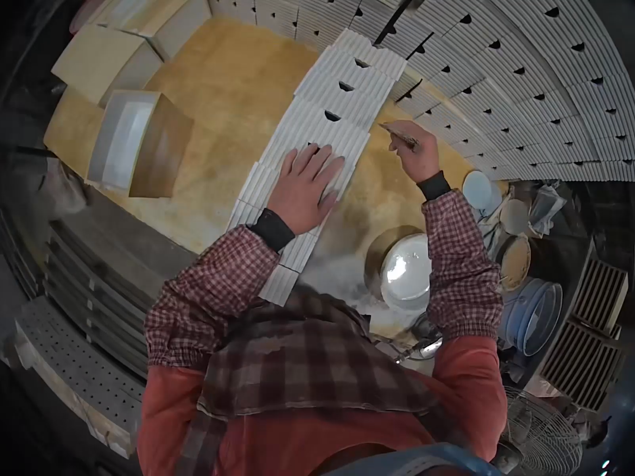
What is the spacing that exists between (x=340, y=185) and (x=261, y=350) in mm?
259

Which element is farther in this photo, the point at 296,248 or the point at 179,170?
the point at 179,170

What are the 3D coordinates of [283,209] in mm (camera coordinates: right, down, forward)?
(-46, -38, 333)

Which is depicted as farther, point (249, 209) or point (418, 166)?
point (249, 209)

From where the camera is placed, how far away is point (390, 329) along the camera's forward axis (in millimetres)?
622

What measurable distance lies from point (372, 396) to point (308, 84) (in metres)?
0.434

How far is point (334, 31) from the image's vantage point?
39.5 centimetres

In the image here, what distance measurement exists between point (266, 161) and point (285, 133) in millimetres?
53

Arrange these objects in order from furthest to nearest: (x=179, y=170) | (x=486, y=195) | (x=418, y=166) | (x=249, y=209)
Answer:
(x=486, y=195) → (x=179, y=170) → (x=249, y=209) → (x=418, y=166)

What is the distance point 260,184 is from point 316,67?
0.729ft

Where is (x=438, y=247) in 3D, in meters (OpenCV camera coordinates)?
(0.179, 0.015, 0.331)

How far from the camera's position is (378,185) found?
583 millimetres

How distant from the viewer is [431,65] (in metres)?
0.357

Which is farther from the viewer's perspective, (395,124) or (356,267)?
(356,267)

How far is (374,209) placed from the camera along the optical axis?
584mm

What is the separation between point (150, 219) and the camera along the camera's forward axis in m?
0.496

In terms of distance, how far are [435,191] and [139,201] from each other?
0.634 meters

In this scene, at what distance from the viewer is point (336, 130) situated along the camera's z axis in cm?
36.1

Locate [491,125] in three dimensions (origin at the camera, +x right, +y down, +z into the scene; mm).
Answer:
(379, -247, 395)

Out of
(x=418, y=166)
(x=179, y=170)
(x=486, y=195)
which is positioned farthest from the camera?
(x=486, y=195)

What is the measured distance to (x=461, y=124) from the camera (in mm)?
460

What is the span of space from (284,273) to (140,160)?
32.4 centimetres

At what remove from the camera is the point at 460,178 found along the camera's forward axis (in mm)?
668
